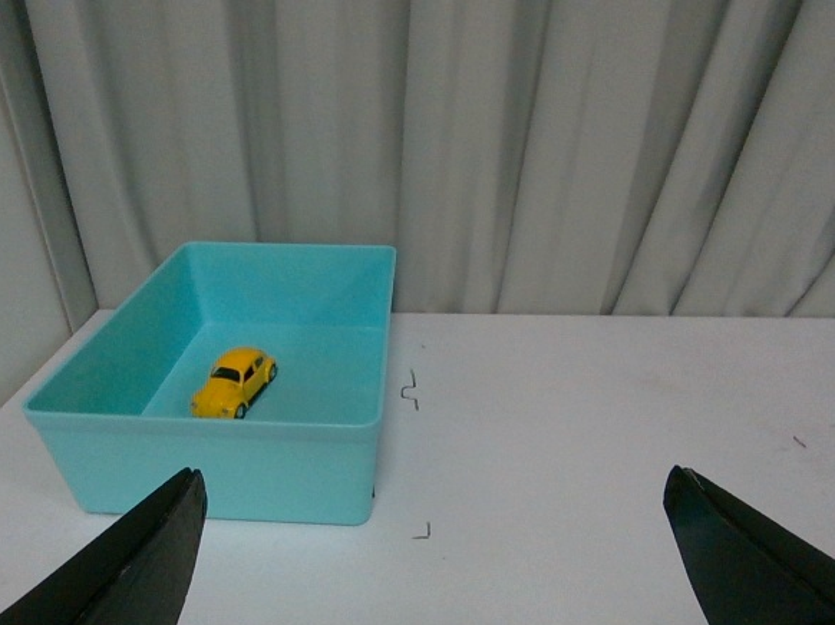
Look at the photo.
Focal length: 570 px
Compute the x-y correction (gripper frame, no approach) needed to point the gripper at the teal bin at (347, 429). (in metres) Left: 0.026 metres / down: 0.150 metres
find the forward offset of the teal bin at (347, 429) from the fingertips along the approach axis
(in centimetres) 20.7 centimetres
